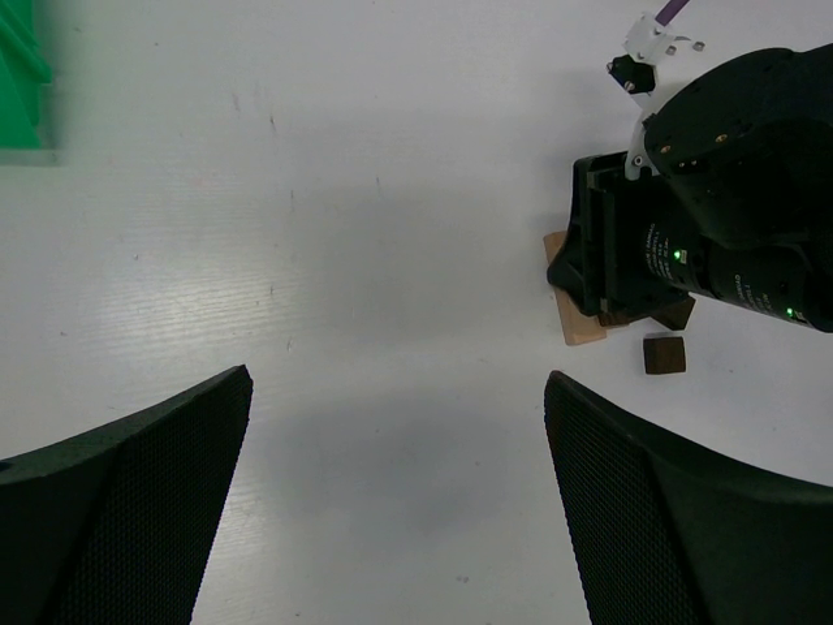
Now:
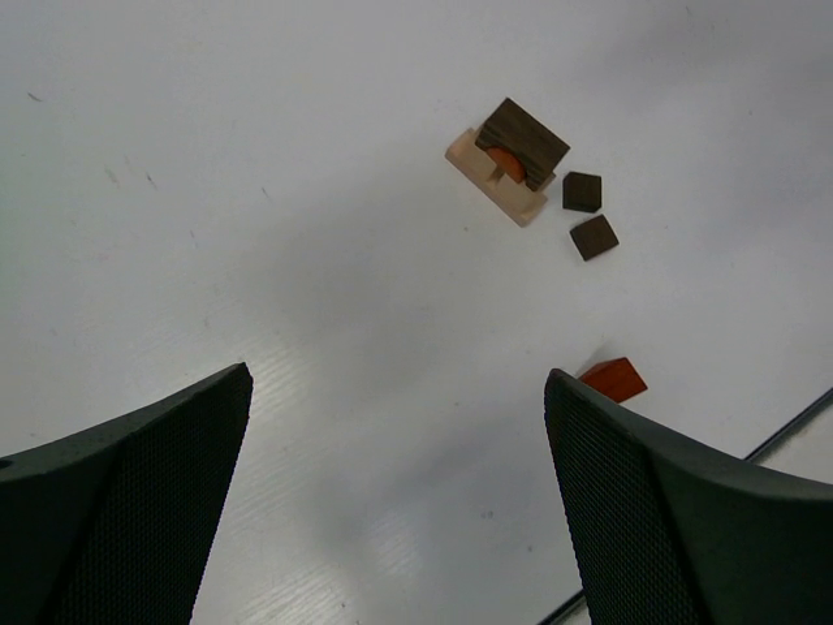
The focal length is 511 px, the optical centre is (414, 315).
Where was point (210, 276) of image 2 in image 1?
[293, 244]
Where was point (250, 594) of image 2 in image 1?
[214, 570]
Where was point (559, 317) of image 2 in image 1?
hidden
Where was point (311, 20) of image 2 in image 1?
[489, 25]
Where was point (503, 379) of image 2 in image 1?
[527, 456]
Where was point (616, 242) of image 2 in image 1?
[682, 369]
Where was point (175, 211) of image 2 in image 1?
[284, 163]
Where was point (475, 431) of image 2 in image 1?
[483, 496]
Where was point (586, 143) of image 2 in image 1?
hidden
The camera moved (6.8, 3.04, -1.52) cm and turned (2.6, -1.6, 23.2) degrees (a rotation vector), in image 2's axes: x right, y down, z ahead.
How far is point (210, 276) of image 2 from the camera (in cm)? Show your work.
Match in image 1: (293, 244)
Lens distortion: small
Without the rotation = (293, 244) rotated by (-2.6, 1.6, -23.2) degrees = (295, 317)
Disparity in x = 295 − 210 = 85 px
Pixels from centre = 295 − 414 = -119 px
Depth = (focal length × move right − pixels from centre × move ahead) / disparity = (511 × 6.8 − (-119) × (-1.52)) / 85 = (3474.8 − 180.88) / 85 = 3293.92 / 85 = 38.8 cm
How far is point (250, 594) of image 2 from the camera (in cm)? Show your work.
Match in image 1: (214, 570)
Lens distortion: small
Without the rotation = (214, 570) rotated by (-2.6, 1.6, -23.2) degrees = (348, 654)
Disparity in x = 348 − 250 = 98 px
Pixels from centre = 348 − 414 = -66 px
Depth = (focal length × move right − pixels from centre × move ahead) / disparity = (511 × 6.8 − (-66) × (-1.52)) / 98 = (3474.8 − 100.32) / 98 = 3374.48 / 98 = 34.4 cm
